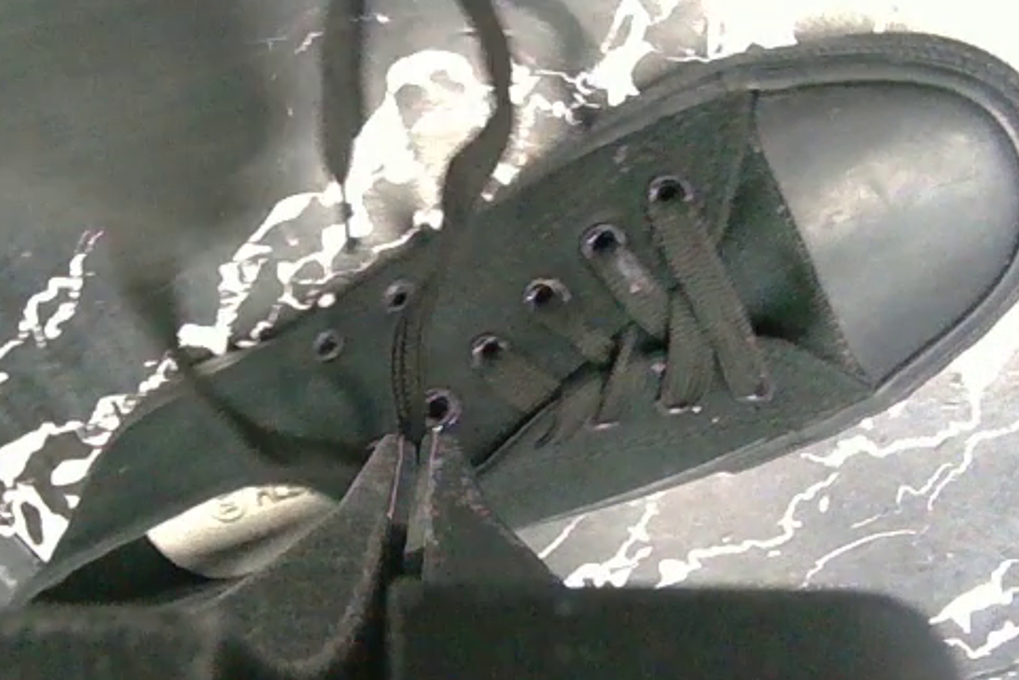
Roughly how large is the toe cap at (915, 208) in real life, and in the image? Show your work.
Physical size ≈ 4.9 cm
Endpoints: (860, 84), (963, 315)
Apparent size = √((963 − 860)² + (315 − 84)²) = 253 px
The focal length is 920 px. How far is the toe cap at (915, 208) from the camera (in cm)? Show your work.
Depth = focal length × physical size / apparent size = 920 × 4.9 / 253 = 17.8 cm
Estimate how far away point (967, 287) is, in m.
0.176
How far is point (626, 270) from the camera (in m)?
0.184
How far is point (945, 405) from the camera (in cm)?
22.7
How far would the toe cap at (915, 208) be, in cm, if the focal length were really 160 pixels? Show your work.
Depth = focal length × physical size / apparent size = 160 × 4.9 / 253 = 3.1 cm
